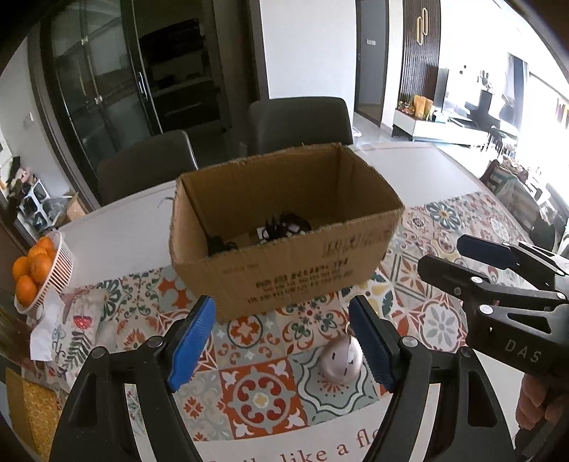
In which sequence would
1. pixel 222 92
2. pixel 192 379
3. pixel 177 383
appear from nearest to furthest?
pixel 177 383, pixel 192 379, pixel 222 92

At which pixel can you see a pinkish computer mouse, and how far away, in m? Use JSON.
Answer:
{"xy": [341, 361], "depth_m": 0.216}

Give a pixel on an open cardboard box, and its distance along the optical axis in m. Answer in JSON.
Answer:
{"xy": [296, 269], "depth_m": 0.217}

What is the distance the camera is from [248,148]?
721 mm

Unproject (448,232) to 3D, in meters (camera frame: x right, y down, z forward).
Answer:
(0.347, -0.019, 0.358)

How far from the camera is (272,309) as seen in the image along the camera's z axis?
0.284 metres

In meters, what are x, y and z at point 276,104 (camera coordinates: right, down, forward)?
(-0.019, -0.466, 0.636)

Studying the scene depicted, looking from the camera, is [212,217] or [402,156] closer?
[212,217]

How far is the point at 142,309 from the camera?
29.9 centimetres

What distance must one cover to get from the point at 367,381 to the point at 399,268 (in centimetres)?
18.8

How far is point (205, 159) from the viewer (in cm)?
205.9

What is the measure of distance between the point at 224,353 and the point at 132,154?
613 millimetres

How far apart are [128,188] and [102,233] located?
18.6 centimetres

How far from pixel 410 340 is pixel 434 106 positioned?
3131mm

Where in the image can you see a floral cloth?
(74,324)

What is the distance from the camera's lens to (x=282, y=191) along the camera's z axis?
12.50 inches

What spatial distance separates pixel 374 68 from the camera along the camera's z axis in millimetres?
2427

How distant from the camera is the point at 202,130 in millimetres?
2691

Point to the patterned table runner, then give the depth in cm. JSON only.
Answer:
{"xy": [420, 306], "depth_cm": 27.3}

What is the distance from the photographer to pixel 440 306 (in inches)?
10.50

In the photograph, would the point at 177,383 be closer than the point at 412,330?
Yes
